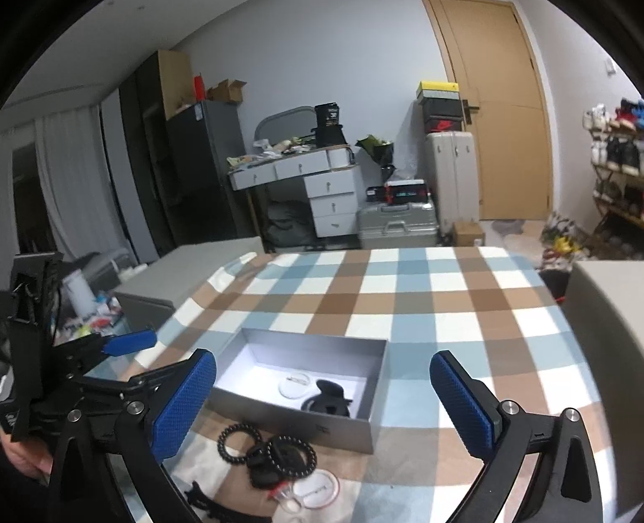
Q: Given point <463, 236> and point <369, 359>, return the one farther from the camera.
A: Point <463, 236>
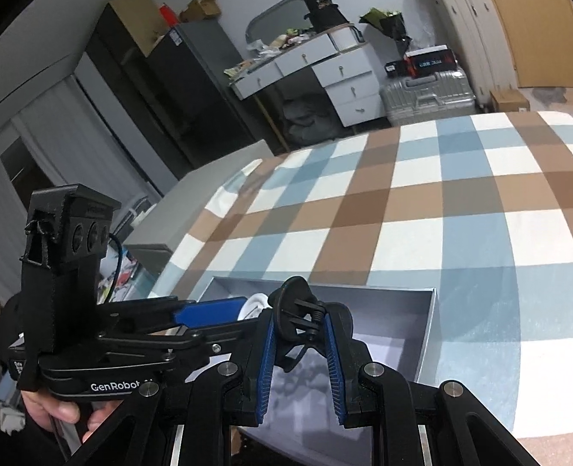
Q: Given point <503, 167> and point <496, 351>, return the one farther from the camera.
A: Point <503, 167>
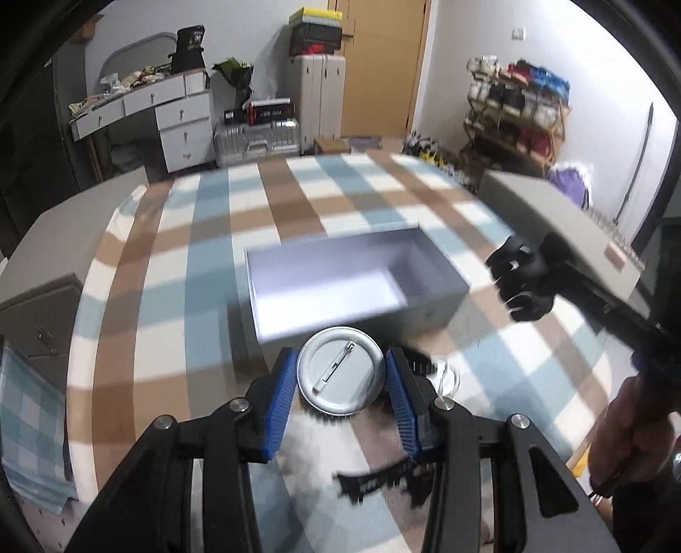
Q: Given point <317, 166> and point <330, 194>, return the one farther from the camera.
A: Point <317, 166>
